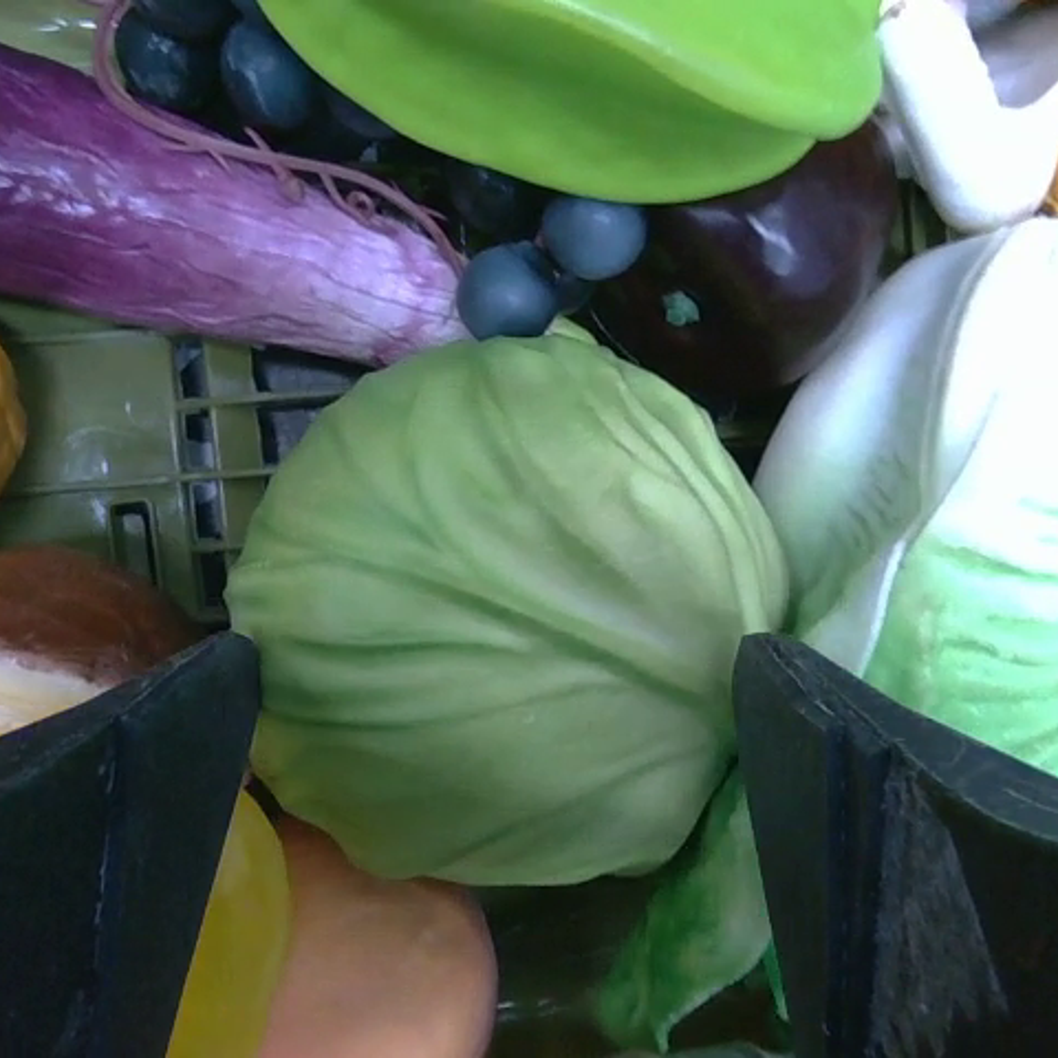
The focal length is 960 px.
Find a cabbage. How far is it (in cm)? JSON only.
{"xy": [501, 585], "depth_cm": 13.6}
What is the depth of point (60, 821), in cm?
8.4
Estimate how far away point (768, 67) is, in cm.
12.7
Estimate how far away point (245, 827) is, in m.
0.144
